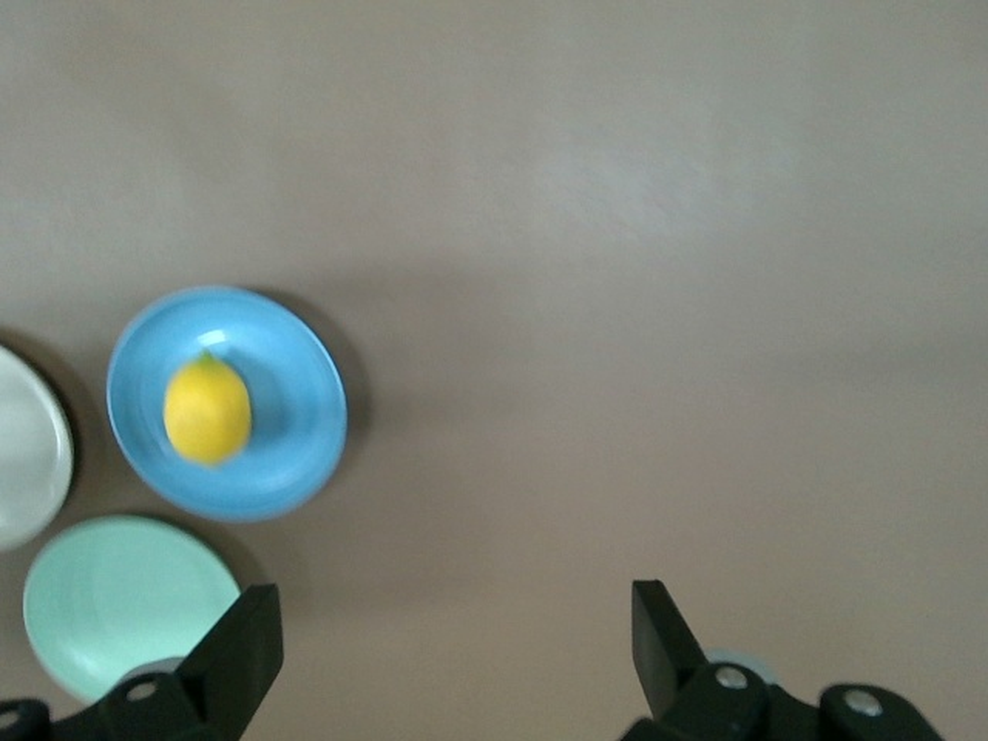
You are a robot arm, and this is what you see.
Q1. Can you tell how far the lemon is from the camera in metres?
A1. 0.450 m.

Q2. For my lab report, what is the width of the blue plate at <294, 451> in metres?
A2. 0.197 m.

